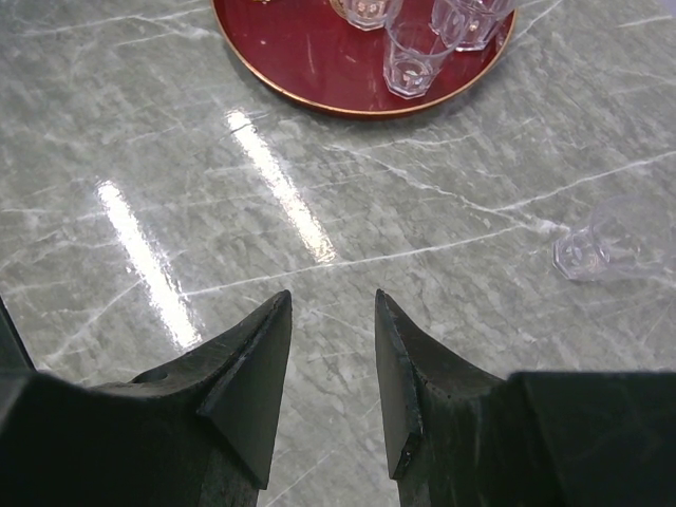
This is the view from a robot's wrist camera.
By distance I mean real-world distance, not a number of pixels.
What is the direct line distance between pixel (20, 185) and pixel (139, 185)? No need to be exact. 10 cm.
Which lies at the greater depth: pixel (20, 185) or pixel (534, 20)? Pixel (534, 20).
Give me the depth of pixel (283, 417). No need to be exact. 33 cm.
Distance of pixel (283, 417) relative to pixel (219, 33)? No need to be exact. 37 cm.
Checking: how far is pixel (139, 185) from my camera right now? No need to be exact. 37 cm.
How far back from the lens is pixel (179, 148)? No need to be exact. 38 cm.
